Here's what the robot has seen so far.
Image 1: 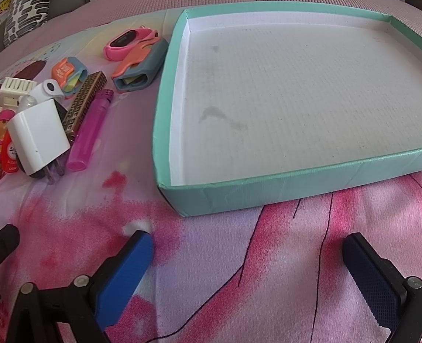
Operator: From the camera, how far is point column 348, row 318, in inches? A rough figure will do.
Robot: 3 inches
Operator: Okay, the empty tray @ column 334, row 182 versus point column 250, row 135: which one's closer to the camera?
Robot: The empty tray @ column 334, row 182
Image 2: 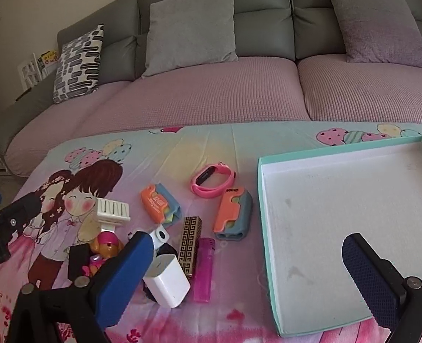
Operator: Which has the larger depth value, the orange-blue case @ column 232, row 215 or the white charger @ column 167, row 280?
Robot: The orange-blue case
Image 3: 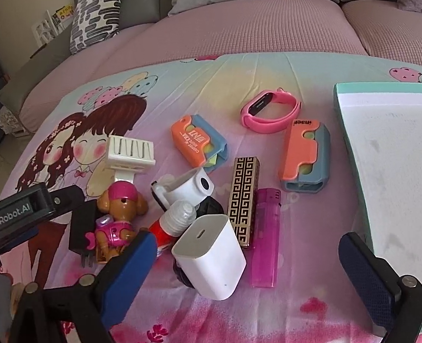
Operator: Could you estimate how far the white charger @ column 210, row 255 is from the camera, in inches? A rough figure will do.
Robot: 5 inches
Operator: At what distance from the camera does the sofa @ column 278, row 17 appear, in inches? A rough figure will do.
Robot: 17 inches
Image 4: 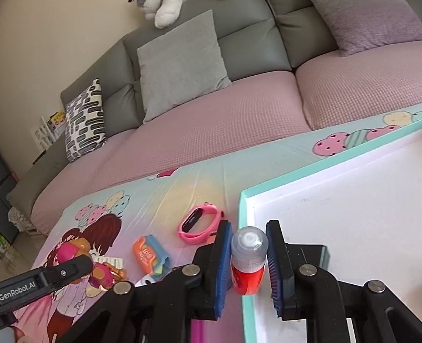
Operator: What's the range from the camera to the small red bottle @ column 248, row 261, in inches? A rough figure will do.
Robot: 4 inches
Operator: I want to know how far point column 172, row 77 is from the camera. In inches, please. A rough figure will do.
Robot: 33 inches
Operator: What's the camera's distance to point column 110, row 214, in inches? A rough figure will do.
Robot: 18 inches
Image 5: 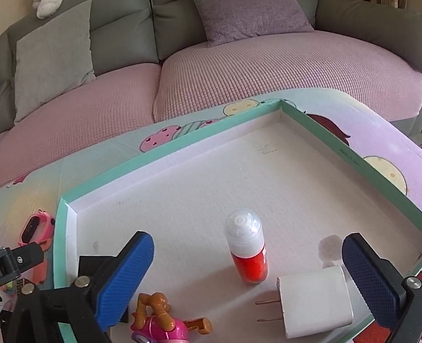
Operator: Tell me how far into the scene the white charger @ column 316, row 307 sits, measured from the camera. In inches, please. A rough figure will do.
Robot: 4 inches
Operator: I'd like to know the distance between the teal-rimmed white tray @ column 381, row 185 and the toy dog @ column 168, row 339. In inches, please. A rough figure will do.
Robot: 8 inches
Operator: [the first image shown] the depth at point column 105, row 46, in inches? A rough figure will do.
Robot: 9 inches
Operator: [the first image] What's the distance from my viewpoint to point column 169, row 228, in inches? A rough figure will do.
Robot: 4 inches
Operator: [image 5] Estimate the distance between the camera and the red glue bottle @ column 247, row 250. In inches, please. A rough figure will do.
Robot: 4 inches
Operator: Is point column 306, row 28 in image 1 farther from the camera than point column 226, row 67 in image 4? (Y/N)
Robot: N
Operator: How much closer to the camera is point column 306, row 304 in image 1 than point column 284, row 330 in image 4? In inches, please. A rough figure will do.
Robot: 3 inches
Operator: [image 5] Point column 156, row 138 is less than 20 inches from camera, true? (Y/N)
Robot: Y
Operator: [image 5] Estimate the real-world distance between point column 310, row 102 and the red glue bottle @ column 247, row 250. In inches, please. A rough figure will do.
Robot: 11 inches
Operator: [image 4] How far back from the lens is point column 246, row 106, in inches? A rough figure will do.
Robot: 23 inches
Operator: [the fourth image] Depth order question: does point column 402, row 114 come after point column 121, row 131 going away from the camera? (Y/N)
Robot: N
